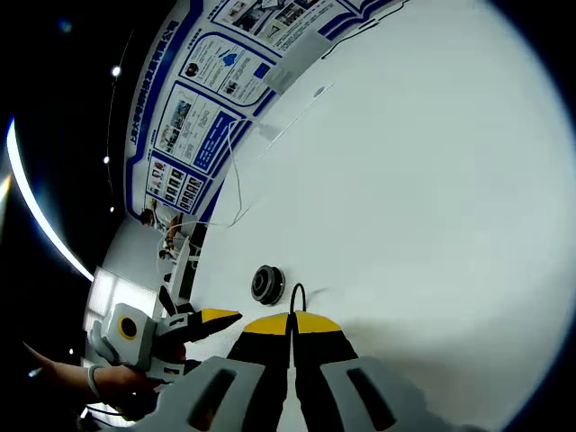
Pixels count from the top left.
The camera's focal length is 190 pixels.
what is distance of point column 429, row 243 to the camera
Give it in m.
0.096 m
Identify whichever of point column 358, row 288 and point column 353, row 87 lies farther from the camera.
point column 353, row 87
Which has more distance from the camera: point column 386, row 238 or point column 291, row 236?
point column 291, row 236
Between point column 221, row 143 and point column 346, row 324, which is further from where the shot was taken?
point column 221, row 143
